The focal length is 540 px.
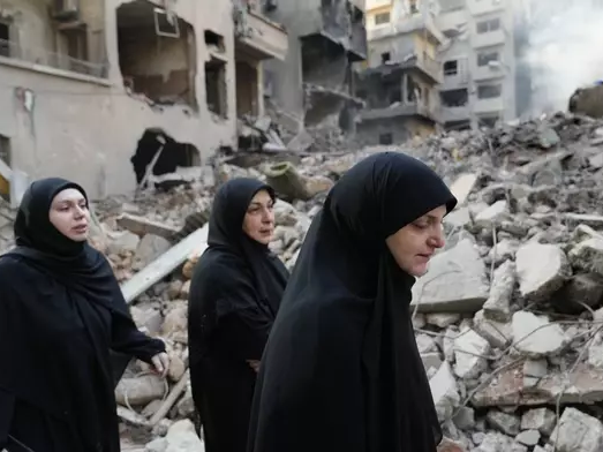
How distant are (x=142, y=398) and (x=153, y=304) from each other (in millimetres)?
1369

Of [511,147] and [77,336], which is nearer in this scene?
[77,336]

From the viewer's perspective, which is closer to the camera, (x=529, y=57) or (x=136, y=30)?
(x=136, y=30)

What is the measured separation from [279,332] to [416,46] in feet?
95.9

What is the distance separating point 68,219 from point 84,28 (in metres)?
10.6

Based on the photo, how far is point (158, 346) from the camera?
236 cm

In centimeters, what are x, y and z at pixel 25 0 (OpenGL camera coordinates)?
(-540, 442, -1088)

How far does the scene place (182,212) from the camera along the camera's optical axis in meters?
8.49

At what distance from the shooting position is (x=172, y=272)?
503 cm

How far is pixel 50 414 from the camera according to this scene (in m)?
1.93

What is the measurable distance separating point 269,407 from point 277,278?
3.84 ft

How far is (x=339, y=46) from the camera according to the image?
21031 mm

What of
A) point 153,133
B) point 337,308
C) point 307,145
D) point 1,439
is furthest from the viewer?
point 307,145

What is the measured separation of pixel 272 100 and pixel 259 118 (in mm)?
3489

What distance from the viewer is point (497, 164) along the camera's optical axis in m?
8.79

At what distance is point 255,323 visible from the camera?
7.08ft

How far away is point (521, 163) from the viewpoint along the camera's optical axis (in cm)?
848

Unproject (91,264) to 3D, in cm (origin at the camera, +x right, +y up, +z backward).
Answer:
(-86, -16, -227)

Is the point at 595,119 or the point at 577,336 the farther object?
the point at 595,119

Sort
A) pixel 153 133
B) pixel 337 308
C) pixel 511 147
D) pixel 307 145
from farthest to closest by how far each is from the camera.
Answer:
1. pixel 307 145
2. pixel 153 133
3. pixel 511 147
4. pixel 337 308

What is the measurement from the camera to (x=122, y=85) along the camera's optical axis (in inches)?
442

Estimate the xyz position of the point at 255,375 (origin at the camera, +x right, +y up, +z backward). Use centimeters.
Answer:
(-19, -61, -221)

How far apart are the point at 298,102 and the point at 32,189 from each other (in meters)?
18.3
